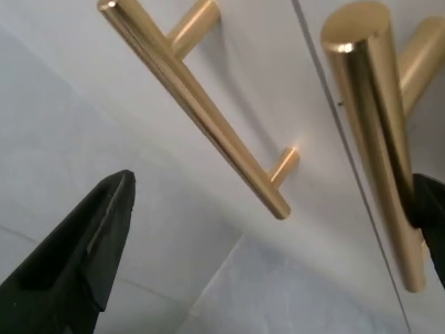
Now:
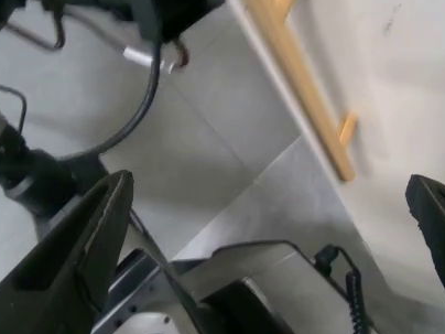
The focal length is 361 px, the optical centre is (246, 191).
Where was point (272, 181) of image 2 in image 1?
[211, 310]
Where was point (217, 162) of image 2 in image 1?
[141, 311]
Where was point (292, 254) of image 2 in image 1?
out of view
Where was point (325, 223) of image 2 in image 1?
out of view
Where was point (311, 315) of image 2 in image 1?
out of view
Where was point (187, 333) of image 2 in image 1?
out of view
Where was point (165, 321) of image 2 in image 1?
out of view
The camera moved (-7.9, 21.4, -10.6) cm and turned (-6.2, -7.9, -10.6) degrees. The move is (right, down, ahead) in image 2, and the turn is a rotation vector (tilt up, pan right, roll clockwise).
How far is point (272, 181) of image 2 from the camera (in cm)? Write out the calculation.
In image 1: (211, 310)
Lens distortion: small
Without the rotation = (211, 310) rotated by (6.2, 7.9, 10.6) degrees = (244, 264)
Shift in y = 264 - 181 = 83 px
Pixels from centre = 264 - 191 = 73 px
Depth = (focal length * move down - pixels from centre * move ahead) / shift = (361 * 21.4 - 73 * (-10.6)) / 83 = (7725.4 - (-773.8)) / 83 = 8499.2 / 83 = 102.4 cm
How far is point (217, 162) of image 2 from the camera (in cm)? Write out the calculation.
In image 1: (141, 311)
Lens distortion: small
Without the rotation = (141, 311) rotated by (6.2, 7.9, 10.6) degrees = (180, 251)
Shift in y = 251 - 162 = 89 px
Pixels from centre = 251 - 191 = 60 px
Depth = (focal length * move down - pixels from centre * move ahead) / shift = (361 * 21.4 - 60 * (-10.6)) / 89 = (7725.4 - (-636)) / 89 = 8361.4 / 89 = 93.9 cm
